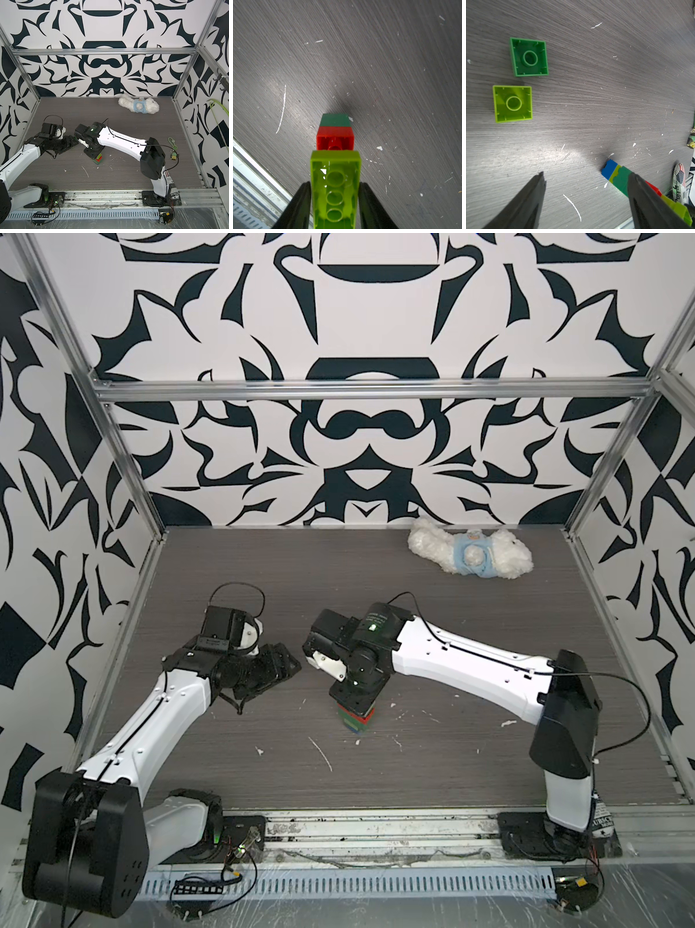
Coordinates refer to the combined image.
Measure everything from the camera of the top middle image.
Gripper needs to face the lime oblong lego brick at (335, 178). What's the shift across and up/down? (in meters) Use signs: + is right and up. -0.002, 0.021
